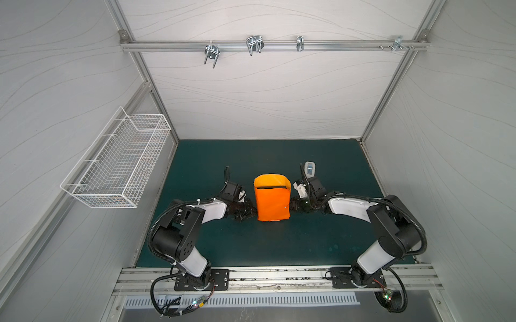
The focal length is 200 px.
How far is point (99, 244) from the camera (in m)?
0.681
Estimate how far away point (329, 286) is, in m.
0.745
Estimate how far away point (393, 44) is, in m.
0.798
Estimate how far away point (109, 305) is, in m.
0.706
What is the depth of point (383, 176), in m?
1.107
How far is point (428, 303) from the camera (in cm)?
71.7
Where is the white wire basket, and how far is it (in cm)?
(117, 169), 70.3 cm
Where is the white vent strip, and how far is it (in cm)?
(315, 299), 71.6 cm
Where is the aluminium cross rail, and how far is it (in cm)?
(409, 44), 82.9 cm
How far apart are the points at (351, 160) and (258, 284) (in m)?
0.813
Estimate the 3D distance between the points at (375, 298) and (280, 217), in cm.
44.4
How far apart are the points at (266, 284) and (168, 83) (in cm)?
100.8
